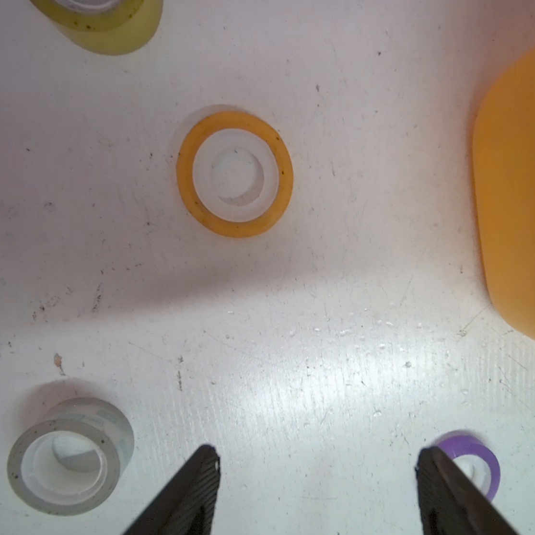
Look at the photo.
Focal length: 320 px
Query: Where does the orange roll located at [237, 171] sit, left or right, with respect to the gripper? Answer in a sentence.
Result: Horizontally, the orange roll located at [237, 171] is offset from the gripper to the left.
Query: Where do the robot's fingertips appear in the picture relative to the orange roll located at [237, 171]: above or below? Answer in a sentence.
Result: The robot's fingertips appear below the orange roll located at [237, 171] in the picture.
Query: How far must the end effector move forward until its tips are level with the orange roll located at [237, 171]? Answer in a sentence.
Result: In the pointing direction, the distance still to close between the jaws and the orange roll located at [237, 171] is 10.2 centimeters.
